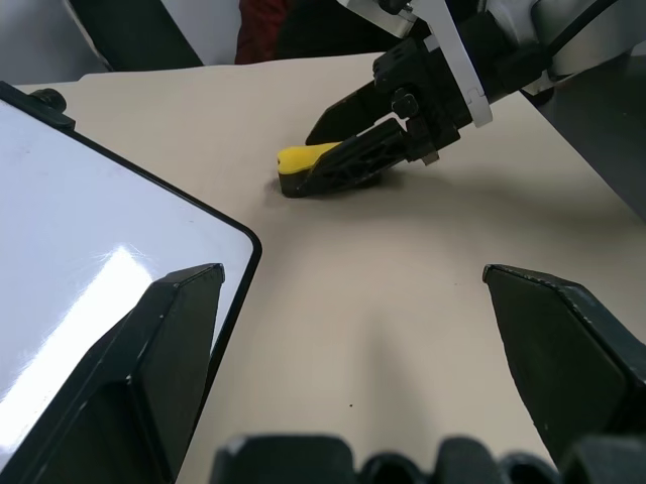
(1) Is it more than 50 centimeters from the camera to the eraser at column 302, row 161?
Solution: No.
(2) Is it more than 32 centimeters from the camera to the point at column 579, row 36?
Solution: No.
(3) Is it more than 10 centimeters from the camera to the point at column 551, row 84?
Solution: Yes.
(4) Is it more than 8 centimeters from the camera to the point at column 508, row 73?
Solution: Yes.
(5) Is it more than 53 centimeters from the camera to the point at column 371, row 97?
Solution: No.
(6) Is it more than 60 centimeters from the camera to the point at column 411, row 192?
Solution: No.
